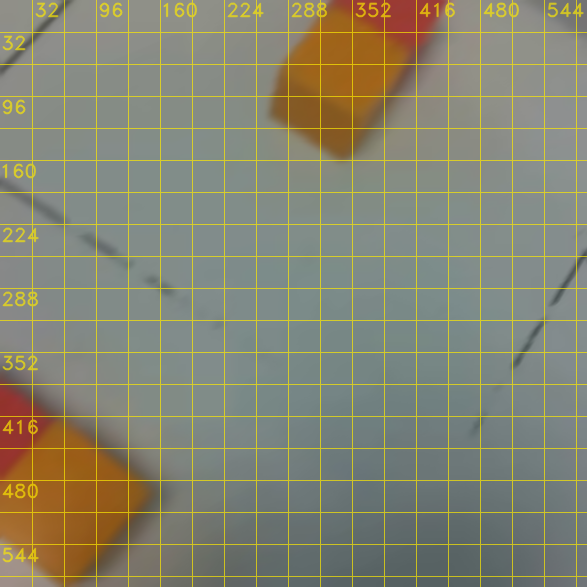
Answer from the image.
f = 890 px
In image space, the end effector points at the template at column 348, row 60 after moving up.
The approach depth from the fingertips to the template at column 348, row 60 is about 0.281 m.
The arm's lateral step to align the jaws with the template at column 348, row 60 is 0.025 m to the right.
